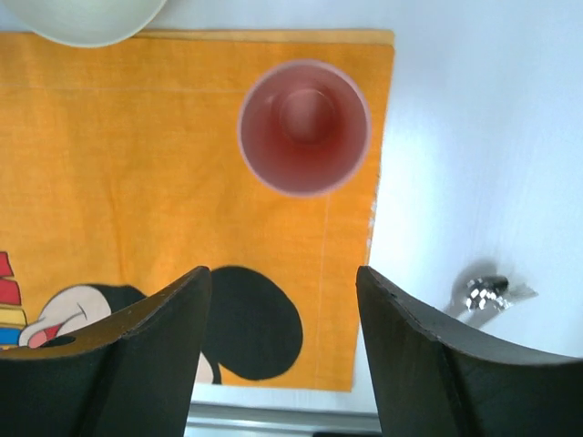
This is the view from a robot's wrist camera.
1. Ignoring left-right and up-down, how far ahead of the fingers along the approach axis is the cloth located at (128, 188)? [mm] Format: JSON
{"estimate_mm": 196}
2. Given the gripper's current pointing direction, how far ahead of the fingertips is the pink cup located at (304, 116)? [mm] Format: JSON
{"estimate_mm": 224}
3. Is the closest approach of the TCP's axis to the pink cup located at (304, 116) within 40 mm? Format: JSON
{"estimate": false}
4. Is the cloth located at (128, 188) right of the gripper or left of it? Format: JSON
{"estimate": "left"}
